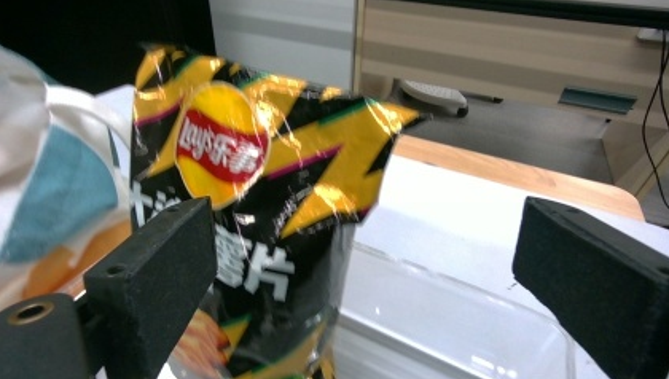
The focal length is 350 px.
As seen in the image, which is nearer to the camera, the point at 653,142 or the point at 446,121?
the point at 653,142

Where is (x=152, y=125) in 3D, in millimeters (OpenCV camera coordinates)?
(-92, -33, 174)

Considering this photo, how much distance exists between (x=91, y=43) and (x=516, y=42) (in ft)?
5.151

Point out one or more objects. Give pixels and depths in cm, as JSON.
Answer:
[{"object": "tray", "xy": [443, 317], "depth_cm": 27.1}]

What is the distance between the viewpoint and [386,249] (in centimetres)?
32.5

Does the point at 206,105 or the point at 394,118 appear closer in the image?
the point at 394,118

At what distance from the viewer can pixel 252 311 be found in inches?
6.11

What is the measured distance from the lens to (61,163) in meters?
0.224

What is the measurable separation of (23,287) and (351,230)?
223 mm

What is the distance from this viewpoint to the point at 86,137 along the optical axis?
0.244 m

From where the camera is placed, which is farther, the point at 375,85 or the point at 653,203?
the point at 375,85

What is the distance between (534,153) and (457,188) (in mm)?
1453

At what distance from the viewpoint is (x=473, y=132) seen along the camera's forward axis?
174.7 cm

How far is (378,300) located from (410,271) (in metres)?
0.043

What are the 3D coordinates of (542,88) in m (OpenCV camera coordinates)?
(0.755, -0.367, 1.249)

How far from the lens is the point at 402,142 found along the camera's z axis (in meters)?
0.514

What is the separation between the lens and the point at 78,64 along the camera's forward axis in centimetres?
130.6

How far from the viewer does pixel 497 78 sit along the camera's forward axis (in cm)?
129.8
